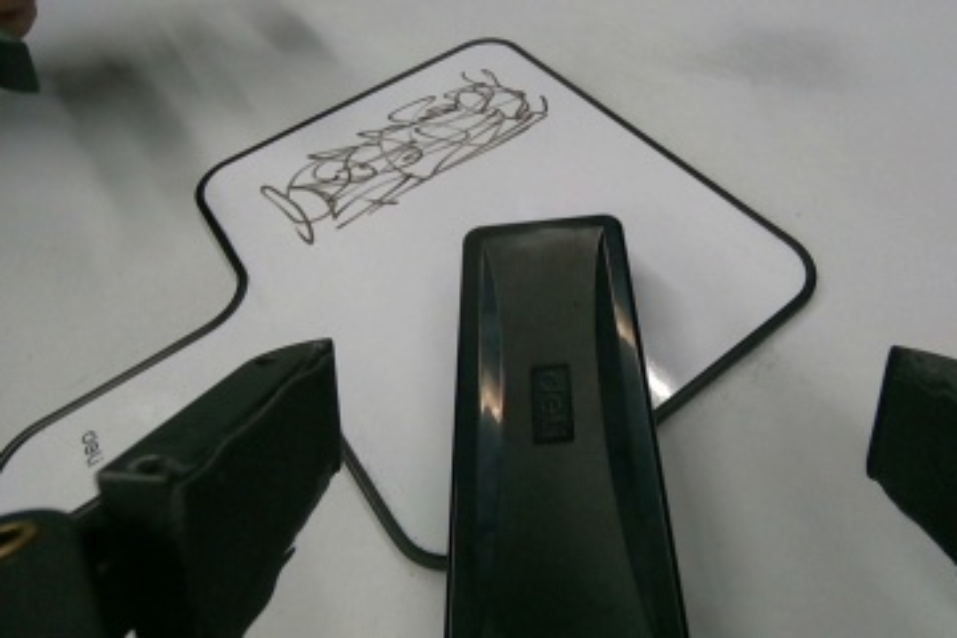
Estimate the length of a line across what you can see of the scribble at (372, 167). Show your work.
Real size: about 11.4 cm
Edges: (285, 214), (518, 91)
Size in pixels = sqrt((518 - 285)^2 + (214 - 91)^2) = 263 px
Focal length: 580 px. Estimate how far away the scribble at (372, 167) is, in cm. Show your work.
Distance from the camera = focal length * real size / size in pixels = 580 * 11.4 / 263 = 25.1 cm
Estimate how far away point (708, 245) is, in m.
0.202
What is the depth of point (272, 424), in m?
0.070
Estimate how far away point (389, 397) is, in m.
0.180
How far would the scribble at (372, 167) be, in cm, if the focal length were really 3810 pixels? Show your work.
Distance from the camera = focal length * real size / size in pixels = 3810 * 11.4 / 263 = 165.1 cm
